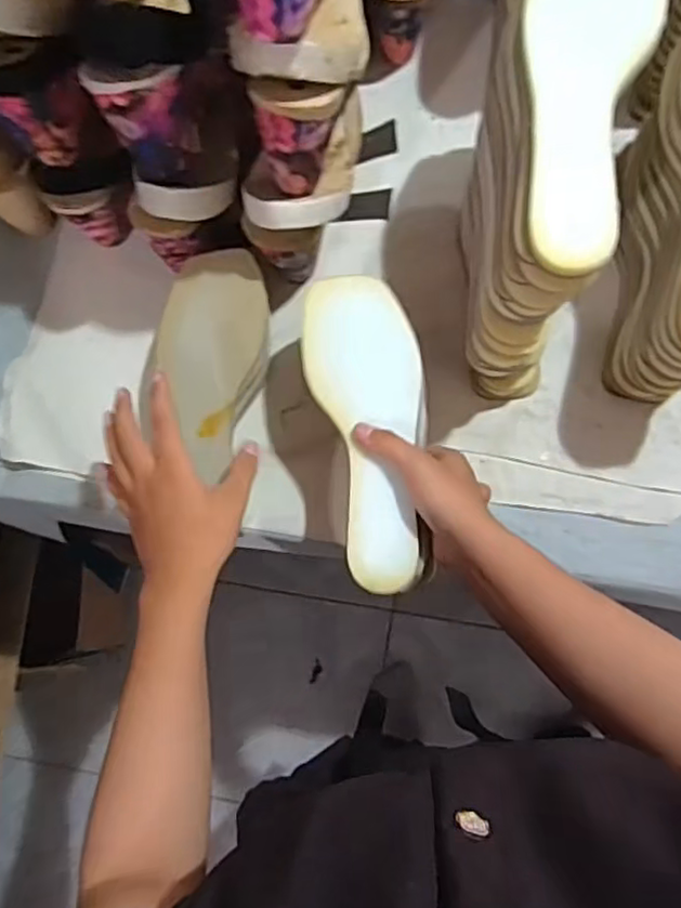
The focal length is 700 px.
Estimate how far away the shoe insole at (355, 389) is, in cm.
51.1
